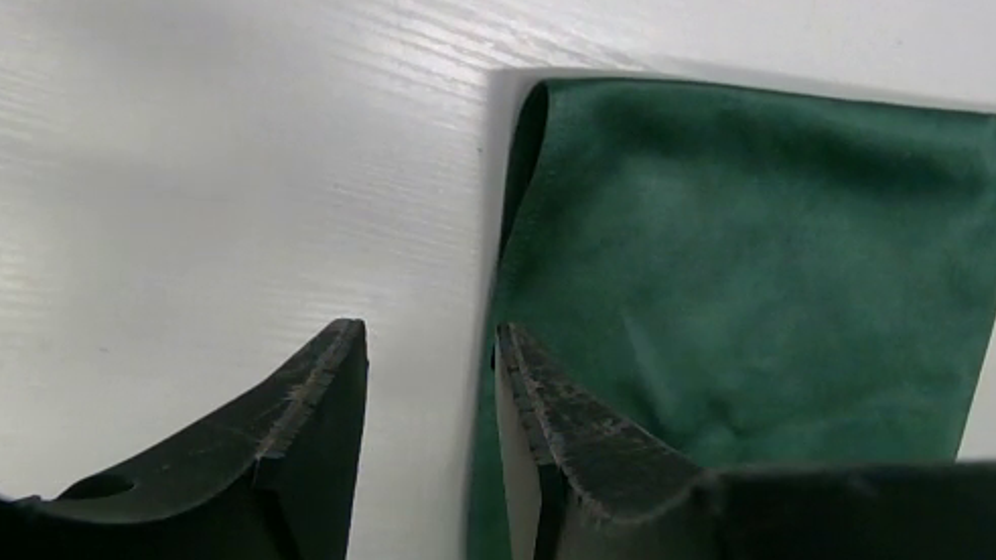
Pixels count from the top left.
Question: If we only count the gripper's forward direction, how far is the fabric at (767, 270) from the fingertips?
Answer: I'd say 0.11 metres.

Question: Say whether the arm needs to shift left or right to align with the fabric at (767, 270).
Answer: Right!

